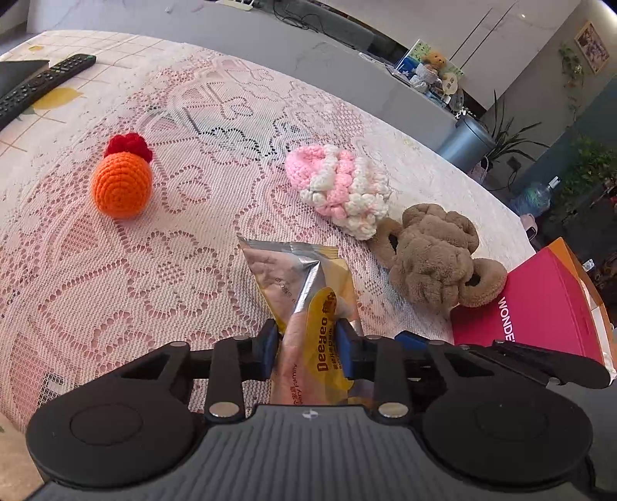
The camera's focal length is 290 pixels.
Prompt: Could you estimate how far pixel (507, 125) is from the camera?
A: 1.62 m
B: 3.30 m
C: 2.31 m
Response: A

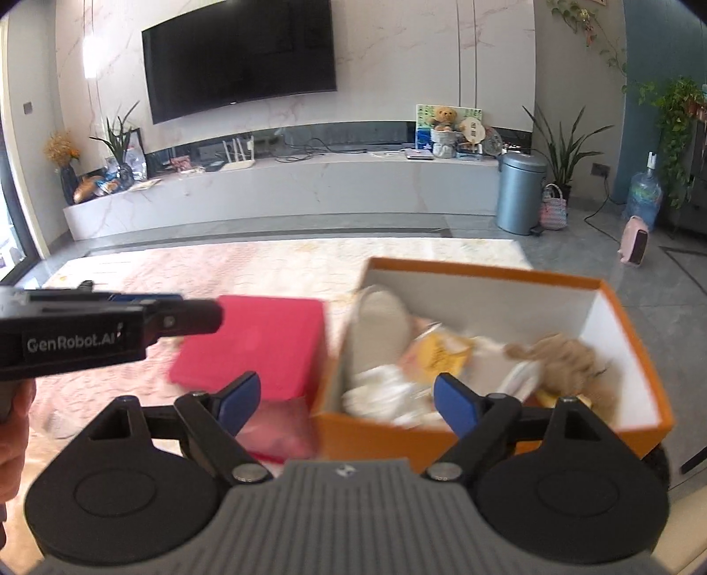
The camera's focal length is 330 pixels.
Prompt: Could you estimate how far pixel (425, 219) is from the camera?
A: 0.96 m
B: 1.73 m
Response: B

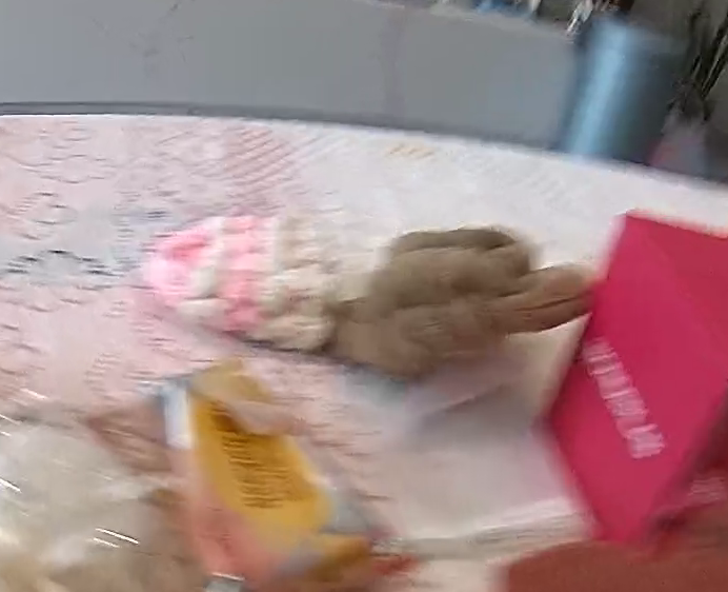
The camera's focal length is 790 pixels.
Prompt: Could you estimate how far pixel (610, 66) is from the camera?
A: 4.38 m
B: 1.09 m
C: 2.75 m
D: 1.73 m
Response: D

